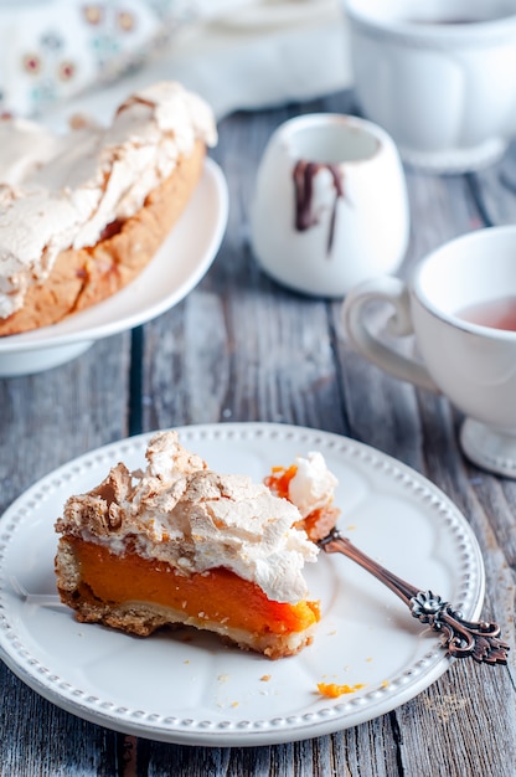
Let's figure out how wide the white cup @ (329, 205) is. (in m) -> 0.082 meters
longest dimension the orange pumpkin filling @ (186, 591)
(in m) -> 0.090 meters
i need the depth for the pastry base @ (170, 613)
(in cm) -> 63.1 centimeters
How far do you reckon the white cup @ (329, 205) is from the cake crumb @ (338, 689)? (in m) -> 0.337 meters
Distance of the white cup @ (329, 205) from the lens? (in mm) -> 863 millimeters
